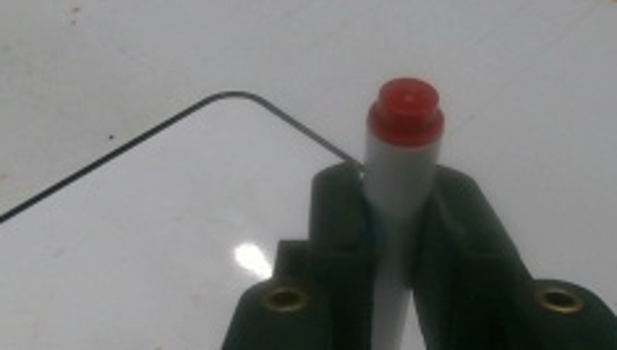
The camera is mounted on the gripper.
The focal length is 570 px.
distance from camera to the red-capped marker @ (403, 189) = 8.9 cm
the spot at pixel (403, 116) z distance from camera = 8.3 cm
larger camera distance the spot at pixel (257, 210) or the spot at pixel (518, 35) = the spot at pixel (518, 35)
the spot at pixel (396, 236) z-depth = 9.3 cm
